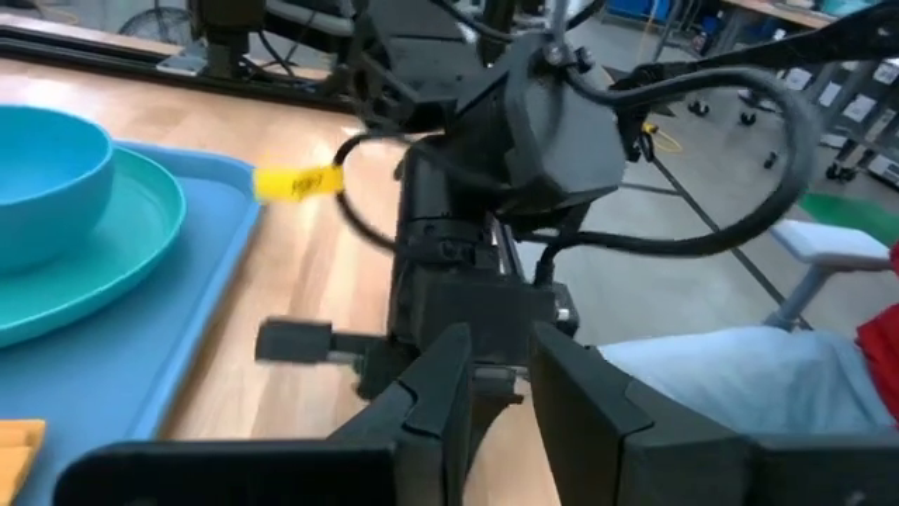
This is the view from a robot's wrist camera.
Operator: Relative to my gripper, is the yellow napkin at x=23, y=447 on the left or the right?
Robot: Left
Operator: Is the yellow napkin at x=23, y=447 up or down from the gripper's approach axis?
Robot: Down
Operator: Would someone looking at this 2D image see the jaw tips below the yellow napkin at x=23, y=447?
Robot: No
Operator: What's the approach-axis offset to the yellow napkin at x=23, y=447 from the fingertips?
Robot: 8.3 centimetres
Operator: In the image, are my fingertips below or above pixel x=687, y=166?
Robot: Below
